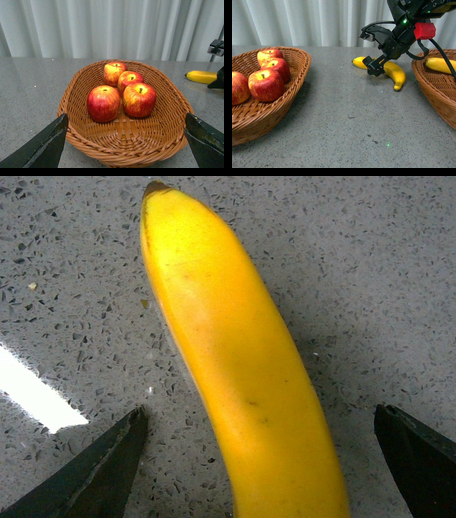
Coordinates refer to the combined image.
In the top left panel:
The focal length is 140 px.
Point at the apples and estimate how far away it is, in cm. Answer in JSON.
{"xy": [138, 99], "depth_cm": 26.7}
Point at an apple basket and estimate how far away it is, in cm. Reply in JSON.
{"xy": [125, 154], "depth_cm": 16.5}
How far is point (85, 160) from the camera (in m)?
0.226
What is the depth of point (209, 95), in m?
0.406
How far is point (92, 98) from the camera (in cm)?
26.4
